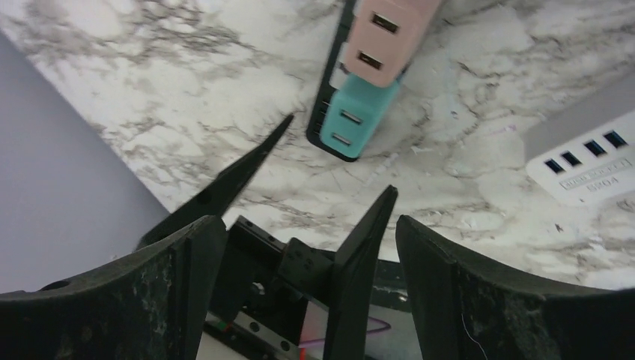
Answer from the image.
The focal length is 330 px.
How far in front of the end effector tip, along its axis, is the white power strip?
approx. 4.9 centimetres
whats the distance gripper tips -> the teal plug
approx. 6.6 centimetres
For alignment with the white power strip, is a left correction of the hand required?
no
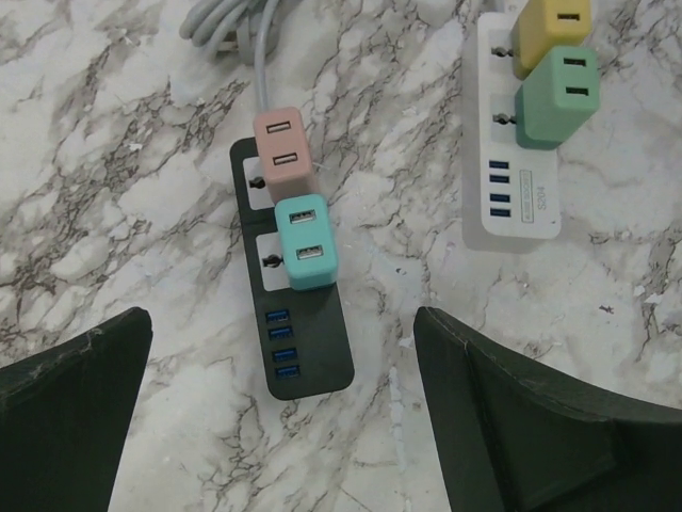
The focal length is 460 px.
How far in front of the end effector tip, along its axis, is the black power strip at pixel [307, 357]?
approx. 4.1 centimetres
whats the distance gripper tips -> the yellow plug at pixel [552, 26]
approx. 23.2 centimetres
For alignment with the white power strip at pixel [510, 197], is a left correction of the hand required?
no
